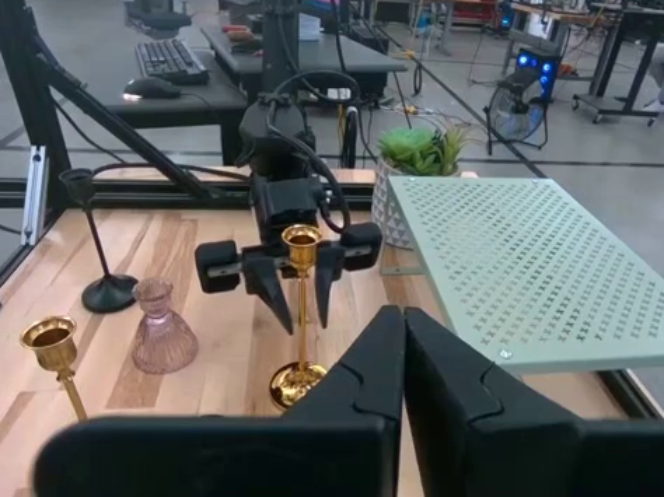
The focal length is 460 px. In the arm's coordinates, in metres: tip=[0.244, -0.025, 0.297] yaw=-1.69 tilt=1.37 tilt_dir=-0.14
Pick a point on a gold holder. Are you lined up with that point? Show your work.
Gold holder: at (45, 338)
Where the gripper would land, going straight down: below the picture
Gap right in the picture ≈ -0.214 m
Gap up in the picture ≈ 0.148 m
Picture right, in the arm's axes = (cos(yaw), sin(yaw)) = (cos(-1.69), sin(-1.69)) = (-0.119, -0.993)
Picture up, in the arm's axes = (-sin(yaw), cos(yaw)) = (0.993, -0.119)
Move = gap right × picture right + gap up × picture up = -0.214 × (-0.119, -0.993) + 0.148 × (0.993, -0.119) = (0.172, 0.195) m
Goal = tip + move = (0.244, -0.025) + (0.172, 0.195) = (0.416, 0.170) m
Length of the move = √(0.172² + 0.195²) = 0.260 m
Lined up (within 0.02 m)? 0.260 ≥ 0.02, so no
